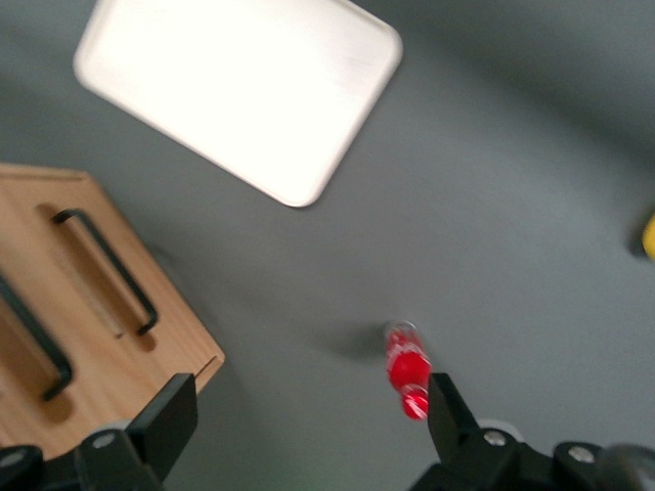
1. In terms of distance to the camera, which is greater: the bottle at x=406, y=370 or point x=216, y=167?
point x=216, y=167
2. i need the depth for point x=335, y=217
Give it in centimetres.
55.4 cm
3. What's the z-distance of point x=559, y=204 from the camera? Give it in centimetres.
52.8 cm
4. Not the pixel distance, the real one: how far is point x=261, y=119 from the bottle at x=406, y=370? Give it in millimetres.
376 mm
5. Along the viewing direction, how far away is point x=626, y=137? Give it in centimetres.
50.9 cm
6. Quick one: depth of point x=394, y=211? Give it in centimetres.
54.7 cm
